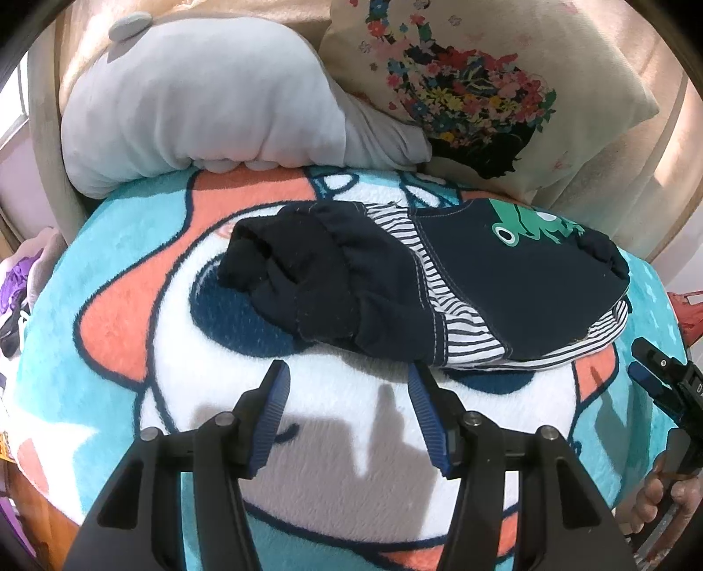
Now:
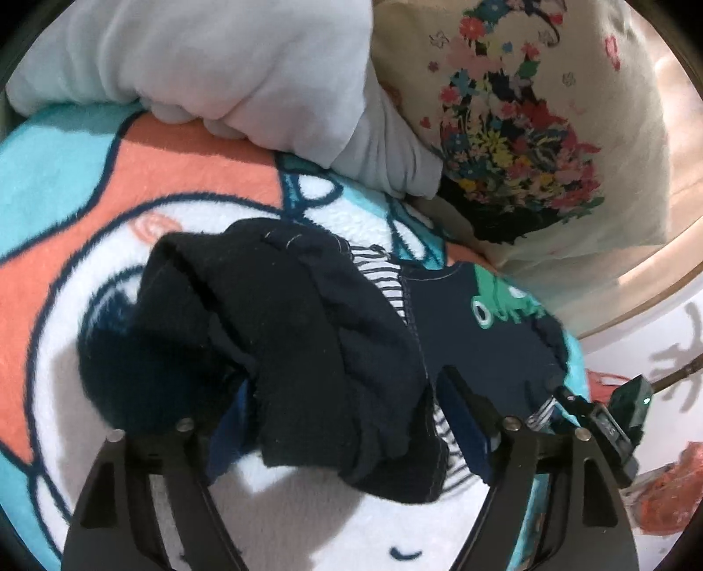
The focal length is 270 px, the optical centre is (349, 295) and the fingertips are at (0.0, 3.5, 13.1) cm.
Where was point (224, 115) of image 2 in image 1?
[257, 155]
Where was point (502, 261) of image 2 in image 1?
[524, 193]
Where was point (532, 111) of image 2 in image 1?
[448, 59]
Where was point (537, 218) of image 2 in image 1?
[515, 138]
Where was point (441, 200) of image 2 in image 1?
[439, 158]
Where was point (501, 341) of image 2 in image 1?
[540, 260]
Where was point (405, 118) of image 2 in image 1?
[379, 109]
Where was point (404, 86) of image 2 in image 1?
[365, 88]
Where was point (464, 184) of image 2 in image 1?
[444, 137]
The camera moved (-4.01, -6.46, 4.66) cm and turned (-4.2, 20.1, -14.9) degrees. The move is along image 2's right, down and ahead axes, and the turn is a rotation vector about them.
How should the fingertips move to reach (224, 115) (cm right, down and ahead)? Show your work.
Same point in image 1: (257, 155)
Lens distortion: too large to triangulate
Depth ≈ 13.2 cm
Right of the camera ≈ -8.0 cm
Down from the camera ≈ -11.6 cm
From the fingertips = (right, down, depth) − fingertips = (-8.0, -11.6, 13.2) − (0.0, 3.5, 13.1) = (-8.0, -15.1, 0.1) cm
Between the fingers? no
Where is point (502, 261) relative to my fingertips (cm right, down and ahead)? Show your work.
Same point in image 1: (524, 193)
Lens distortion: too large to triangulate
Depth ≈ 29.0 cm
Right of the camera ≈ 18.8 cm
Down from the camera ≈ -4.1 cm
From the fingertips = (right, down, depth) − fingertips = (18.8, -4.1, 29.0) − (0.0, 3.5, 13.1) = (18.8, -7.6, 15.9) cm
Between the fingers? no
